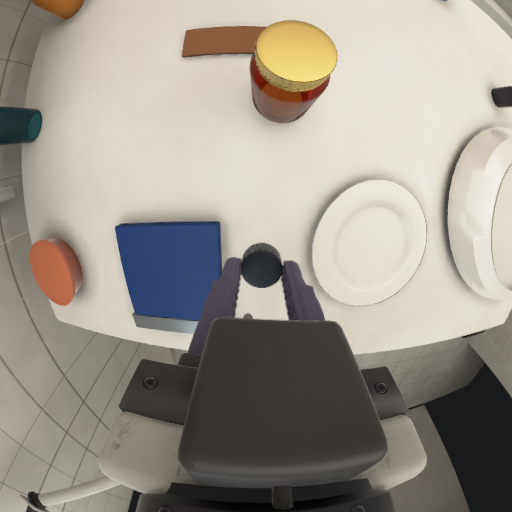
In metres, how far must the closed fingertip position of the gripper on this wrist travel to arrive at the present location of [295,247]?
0.148

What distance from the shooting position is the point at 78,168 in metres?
0.257

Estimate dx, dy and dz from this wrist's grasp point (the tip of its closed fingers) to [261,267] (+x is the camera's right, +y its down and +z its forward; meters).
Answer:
(0.000, -0.001, -0.004)

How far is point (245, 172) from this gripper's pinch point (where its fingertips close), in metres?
0.154

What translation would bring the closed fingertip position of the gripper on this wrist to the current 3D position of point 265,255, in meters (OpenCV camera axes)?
(0.002, -0.010, -0.008)

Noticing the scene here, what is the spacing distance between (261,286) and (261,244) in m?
0.033

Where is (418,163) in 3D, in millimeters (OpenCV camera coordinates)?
(245, -140, 251)

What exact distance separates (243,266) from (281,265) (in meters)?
0.028

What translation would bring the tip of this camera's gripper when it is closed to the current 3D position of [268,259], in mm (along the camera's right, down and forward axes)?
(5, -7, -6)

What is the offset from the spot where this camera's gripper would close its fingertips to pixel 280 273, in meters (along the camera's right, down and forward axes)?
(0.014, 0.003, -0.002)

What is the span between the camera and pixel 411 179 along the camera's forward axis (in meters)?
0.261

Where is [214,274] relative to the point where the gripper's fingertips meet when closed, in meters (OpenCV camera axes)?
(-0.062, 0.016, 0.134)

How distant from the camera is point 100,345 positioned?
0.676 m

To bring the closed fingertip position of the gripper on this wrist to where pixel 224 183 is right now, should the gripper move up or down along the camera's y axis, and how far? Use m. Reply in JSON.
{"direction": "up", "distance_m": 0.103}

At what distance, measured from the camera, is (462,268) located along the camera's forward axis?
0.946 ft

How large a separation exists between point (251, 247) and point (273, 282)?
0.105 feet

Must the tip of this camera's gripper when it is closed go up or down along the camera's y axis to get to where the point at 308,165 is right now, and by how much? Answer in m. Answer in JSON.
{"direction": "up", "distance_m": 0.126}

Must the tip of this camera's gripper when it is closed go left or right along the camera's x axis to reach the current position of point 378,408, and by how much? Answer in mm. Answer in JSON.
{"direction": "right", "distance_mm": 29}

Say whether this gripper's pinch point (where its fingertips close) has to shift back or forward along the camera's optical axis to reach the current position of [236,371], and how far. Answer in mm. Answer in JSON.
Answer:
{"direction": "back", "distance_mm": 134}

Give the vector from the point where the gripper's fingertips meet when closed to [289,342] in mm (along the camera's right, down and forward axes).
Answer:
(2, 8, -126)
